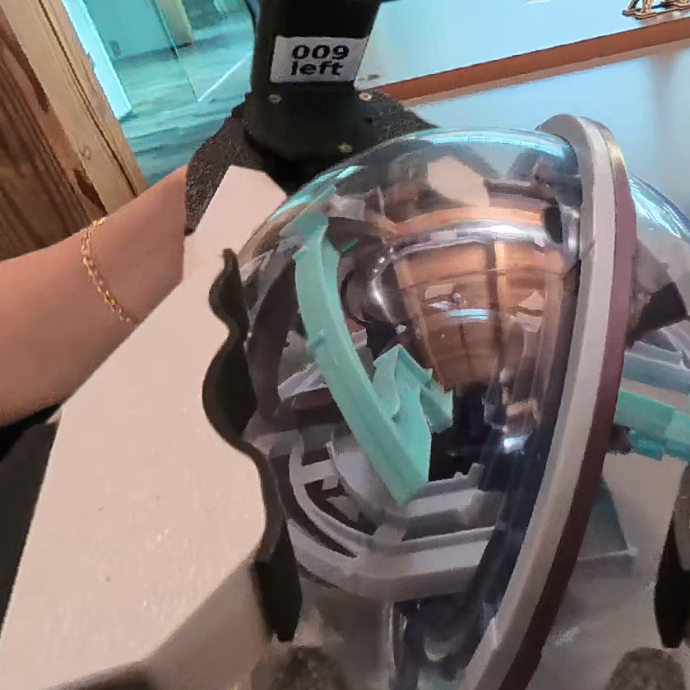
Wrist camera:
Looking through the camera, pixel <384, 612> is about 14 cm away.
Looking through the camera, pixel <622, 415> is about 14 cm away.
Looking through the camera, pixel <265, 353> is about 16 cm away.
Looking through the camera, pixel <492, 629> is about 12 cm away.
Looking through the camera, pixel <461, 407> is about 13 cm away.
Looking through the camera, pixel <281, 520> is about 8 cm away.
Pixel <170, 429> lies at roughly 9 cm from the camera.
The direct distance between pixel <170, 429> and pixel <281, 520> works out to 2 cm.
